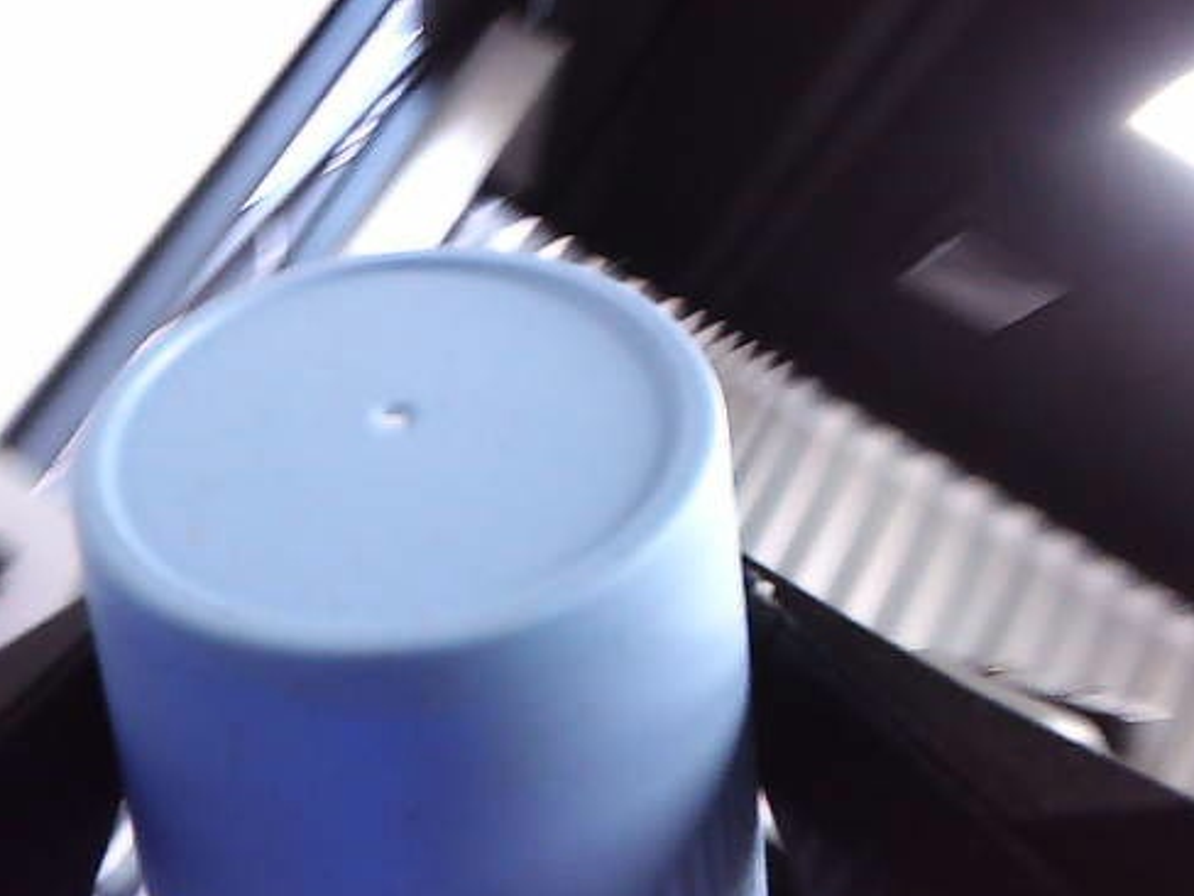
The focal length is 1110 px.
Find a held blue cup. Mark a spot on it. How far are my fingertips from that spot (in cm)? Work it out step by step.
Where the fingertips would meet: pixel (438, 595), depth: about 13.3 cm
Held blue cup: pixel (422, 591), depth: about 8.1 cm
Forward = object depth - fingertip depth = 8.1 - 13.3 = -5.2 cm
Right of the fingertips: about -0.1 cm
Down from the fingertips: about -1.1 cm
Distance = sqrt(forward^2 + right^2 + down^2) = sqrt((-5.2)^2 + (-0.1)^2 + (-1.1)^2) = 5.3 cm
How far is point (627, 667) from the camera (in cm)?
8.4
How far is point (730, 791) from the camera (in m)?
0.10
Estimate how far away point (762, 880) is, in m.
0.11
